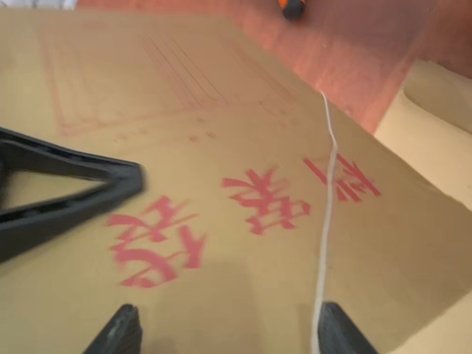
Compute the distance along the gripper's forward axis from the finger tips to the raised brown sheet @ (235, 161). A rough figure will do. approximately 4 inches
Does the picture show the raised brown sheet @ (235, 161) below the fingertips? no
